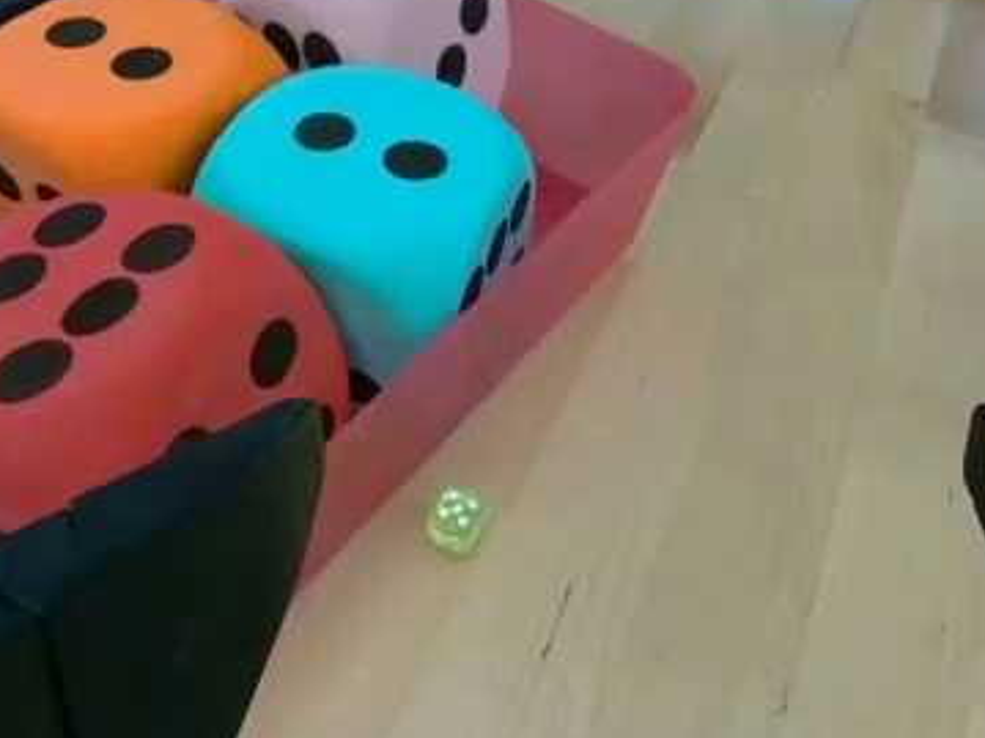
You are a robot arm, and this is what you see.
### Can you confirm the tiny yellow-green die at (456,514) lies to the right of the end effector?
Nope

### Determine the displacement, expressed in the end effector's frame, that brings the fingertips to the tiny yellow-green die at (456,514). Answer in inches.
Left: 1.5 inches / down: 3.8 inches / forward: 4.9 inches

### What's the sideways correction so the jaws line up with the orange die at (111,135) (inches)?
Left: 5.0 inches

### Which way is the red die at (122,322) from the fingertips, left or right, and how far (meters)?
Left: 0.099 meters

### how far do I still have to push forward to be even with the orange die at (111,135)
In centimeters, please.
13.5 centimeters

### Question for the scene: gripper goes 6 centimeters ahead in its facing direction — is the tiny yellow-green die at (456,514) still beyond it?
Yep

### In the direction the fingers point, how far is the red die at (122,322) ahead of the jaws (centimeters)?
7.1 centimeters

